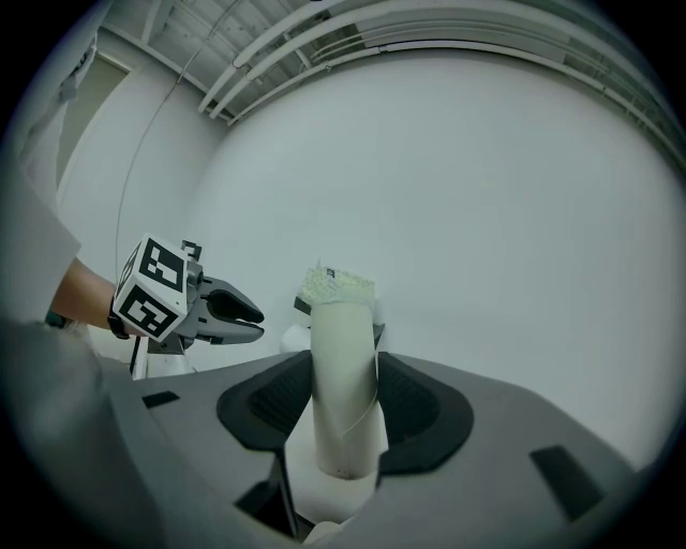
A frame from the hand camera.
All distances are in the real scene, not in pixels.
Operator: How far apart, point to point, are the spot at 330,246 and the spot at 349,294?
Robot: About 15.8 centimeters.
Operator: In this picture, how far from the camera is the spot at 330,246?
Robot: About 40.6 centimeters.
Operator: Estimate the distance between the camera and the spot at 349,294.
Robot: About 30.0 centimeters.
Operator: Judging from the image, how far is the spot at 223,199 from the spot at 341,228?
Robot: About 92.5 centimeters.
Operator: what depth is the spot at 244,396 at
Robot: About 5.2 centimeters.
Operator: Distance from camera: which is greater, the spot at 223,199 or the spot at 341,228?
Robot: The spot at 223,199.
